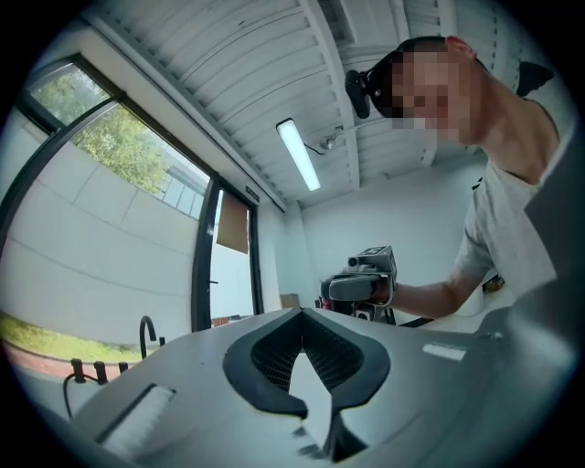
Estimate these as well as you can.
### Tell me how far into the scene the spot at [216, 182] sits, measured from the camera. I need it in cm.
186.4

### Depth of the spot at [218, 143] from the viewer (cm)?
155.1

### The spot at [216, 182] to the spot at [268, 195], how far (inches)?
37.1

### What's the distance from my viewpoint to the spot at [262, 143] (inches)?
72.0

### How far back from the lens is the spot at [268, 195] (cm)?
249.0

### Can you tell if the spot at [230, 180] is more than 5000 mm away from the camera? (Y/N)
N

